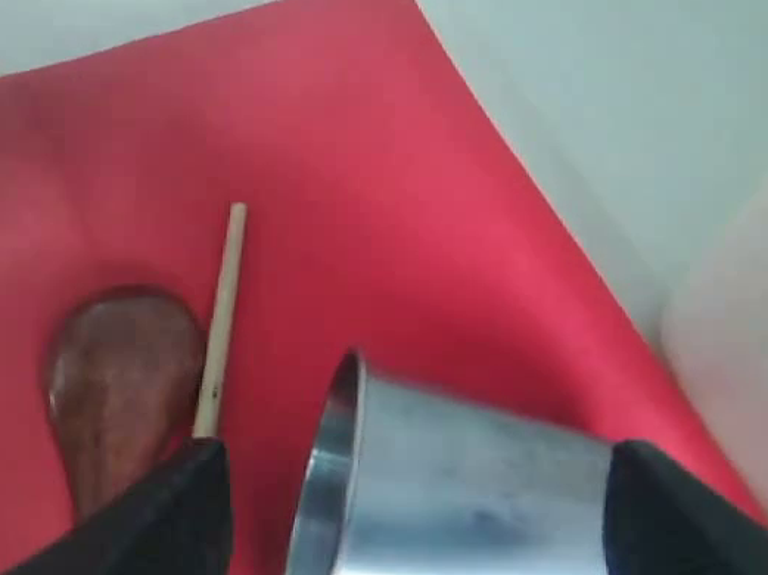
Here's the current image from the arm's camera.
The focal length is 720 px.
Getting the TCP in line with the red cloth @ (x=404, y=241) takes 4 mm left and 7 mm up.
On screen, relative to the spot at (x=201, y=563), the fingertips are higher.
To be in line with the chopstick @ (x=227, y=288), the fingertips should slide 56 mm left.
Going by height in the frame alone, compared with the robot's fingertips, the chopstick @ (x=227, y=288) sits higher.
